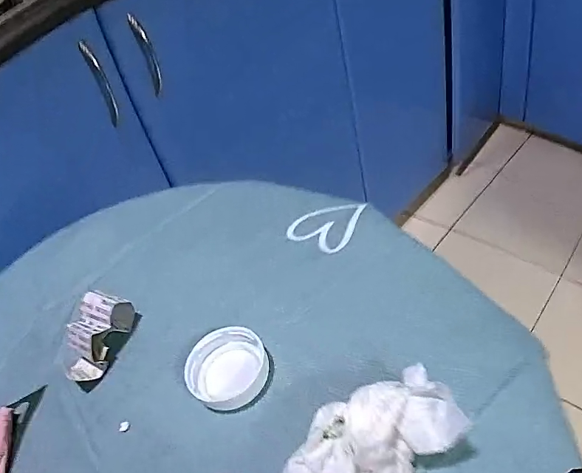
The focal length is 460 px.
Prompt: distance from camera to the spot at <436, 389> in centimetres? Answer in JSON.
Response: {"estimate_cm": 14.8}

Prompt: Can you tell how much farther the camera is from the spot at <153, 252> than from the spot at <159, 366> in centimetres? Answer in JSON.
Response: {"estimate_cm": 7.7}

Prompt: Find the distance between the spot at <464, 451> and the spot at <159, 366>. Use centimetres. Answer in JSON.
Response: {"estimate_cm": 16.0}

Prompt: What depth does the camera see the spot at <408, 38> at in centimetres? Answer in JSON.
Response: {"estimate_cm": 86.7}

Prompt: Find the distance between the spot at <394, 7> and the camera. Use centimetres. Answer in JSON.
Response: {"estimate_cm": 79.7}

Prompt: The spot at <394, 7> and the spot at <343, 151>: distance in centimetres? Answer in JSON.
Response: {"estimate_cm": 30.8}

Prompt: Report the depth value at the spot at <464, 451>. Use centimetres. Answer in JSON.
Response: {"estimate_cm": 15.0}

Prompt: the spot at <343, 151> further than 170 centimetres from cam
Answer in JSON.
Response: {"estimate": false}

